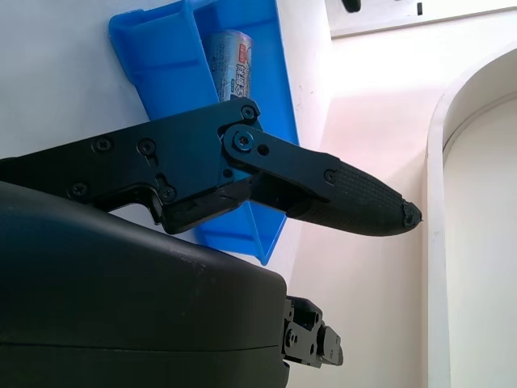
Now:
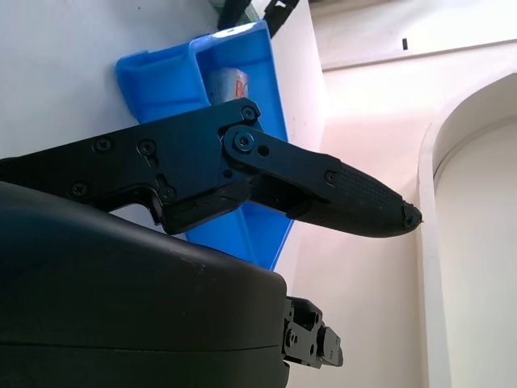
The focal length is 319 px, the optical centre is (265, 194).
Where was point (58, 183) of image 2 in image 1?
on the gripper
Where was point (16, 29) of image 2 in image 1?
out of view
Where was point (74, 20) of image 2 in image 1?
out of view
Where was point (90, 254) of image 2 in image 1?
on the gripper
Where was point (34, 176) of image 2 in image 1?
on the gripper
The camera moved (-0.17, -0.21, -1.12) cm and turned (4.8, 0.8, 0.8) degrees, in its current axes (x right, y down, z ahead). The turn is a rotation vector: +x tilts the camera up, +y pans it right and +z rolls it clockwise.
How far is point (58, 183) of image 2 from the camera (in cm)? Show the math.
In image 1: it moves with the camera, so can't triangulate
Depth by eye ≈ 6.7 cm
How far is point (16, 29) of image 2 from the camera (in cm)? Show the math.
In image 1: out of view, so can't triangulate
Depth by eye ≈ 16.0 cm
